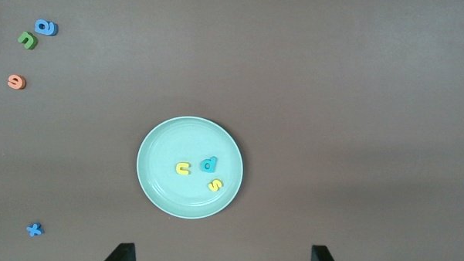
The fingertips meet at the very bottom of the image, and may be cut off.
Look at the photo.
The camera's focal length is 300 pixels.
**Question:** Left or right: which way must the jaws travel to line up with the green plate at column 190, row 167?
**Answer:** left

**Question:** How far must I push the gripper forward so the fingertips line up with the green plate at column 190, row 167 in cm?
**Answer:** 41.1 cm

